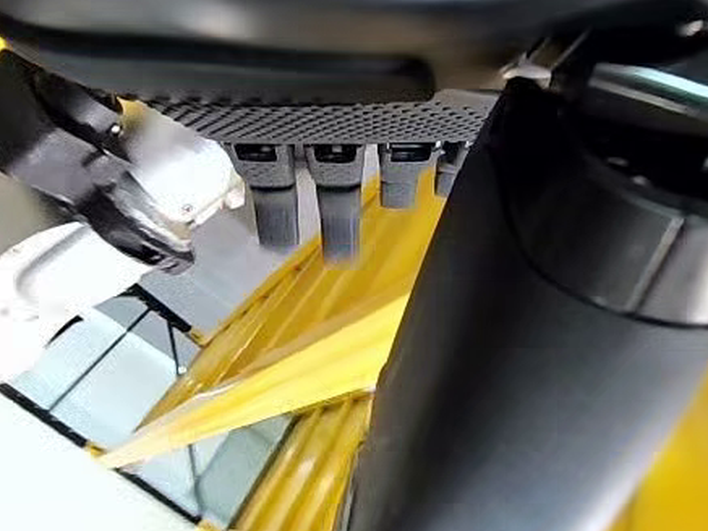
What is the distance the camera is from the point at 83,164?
185 millimetres

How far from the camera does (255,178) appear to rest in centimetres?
14.0

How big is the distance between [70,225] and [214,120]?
13.4 centimetres

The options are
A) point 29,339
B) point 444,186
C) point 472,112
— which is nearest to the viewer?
point 472,112

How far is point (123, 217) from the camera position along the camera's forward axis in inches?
7.81

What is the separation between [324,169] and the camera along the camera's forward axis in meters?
0.145

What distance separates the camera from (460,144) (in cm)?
10.8

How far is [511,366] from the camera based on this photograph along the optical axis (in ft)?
0.189

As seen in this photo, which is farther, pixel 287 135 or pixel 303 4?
pixel 287 135

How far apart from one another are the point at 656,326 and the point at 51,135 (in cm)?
18.8

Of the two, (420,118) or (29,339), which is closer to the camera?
(420,118)

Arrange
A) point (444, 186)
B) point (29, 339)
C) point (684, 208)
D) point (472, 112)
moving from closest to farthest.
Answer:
point (684, 208), point (472, 112), point (444, 186), point (29, 339)

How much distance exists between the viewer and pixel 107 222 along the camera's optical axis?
19.8cm

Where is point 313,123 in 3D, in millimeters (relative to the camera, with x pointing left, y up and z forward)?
(7, 26, 90)

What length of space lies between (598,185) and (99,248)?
19.9cm

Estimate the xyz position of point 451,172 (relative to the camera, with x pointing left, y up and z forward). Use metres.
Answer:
(-0.029, 0.027, 0.143)

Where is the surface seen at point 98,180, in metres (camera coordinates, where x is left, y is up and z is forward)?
(0.097, 0.032, 0.190)

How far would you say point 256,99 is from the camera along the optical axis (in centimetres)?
7.0

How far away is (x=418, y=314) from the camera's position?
0.069m

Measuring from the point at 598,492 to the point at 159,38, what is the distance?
76 millimetres

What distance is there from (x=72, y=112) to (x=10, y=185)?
0.041 meters

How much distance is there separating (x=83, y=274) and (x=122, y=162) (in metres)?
0.049

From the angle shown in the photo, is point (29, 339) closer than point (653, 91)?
No
